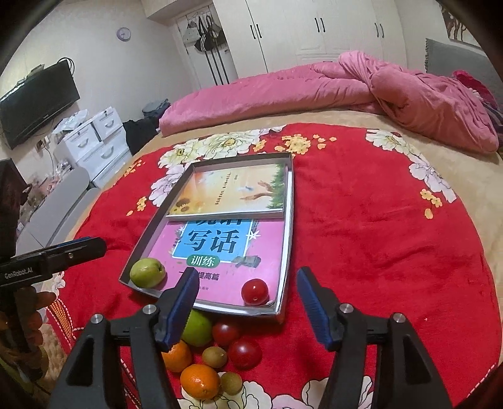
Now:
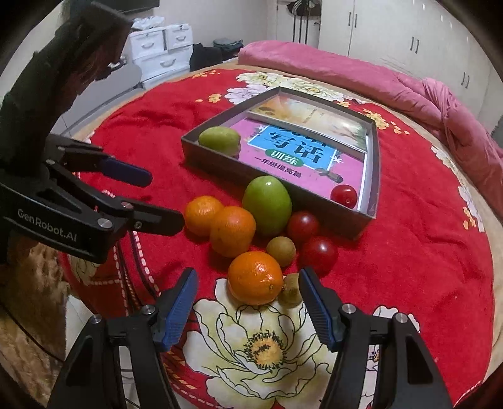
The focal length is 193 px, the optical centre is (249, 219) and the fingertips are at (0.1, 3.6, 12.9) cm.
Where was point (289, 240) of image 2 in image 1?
[215, 349]
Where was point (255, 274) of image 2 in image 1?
[193, 385]
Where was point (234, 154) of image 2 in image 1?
[162, 279]
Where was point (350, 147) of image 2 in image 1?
[264, 213]
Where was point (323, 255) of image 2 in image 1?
[243, 356]
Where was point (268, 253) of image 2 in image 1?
[203, 362]
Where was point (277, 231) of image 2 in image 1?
[206, 343]
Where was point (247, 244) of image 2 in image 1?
[185, 363]
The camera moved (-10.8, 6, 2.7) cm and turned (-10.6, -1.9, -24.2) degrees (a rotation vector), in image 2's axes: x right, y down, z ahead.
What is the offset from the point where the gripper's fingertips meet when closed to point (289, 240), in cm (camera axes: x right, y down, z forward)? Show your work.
In image 1: (215, 349)
Lens distortion: too large to triangulate
Estimated depth ≈ 15.8 cm
Right of the camera = (x − centre x) × depth / focal length = (289 − 249) × 15.8 / 193 = 3.3 cm
Down from the camera = (y − centre y) × depth / focal length = (240 − 219) × 15.8 / 193 = 1.7 cm
Offset = (right, down, depth) − fingertips = (3.3, 1.7, 15.8) − (0.1, 3.6, 12.9) = (3.2, -1.9, 2.9) cm
Between the fingers? no
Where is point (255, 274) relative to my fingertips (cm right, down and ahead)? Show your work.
In image 1: (193, 385)
Lens distortion: too large to triangulate
Estimated depth ≈ 12.9 cm
Right of the camera = (x − centre x) × depth / focal length = (255 − 249) × 12.9 / 193 = 0.4 cm
Down from the camera = (y − centre y) × depth / focal length = (274 − 219) × 12.9 / 193 = 3.7 cm
Offset = (right, down, depth) − fingertips = (0.4, 3.7, 12.9) − (0.1, 3.6, 12.9) = (0.3, 0.1, 0.0) cm
Between the fingers? yes
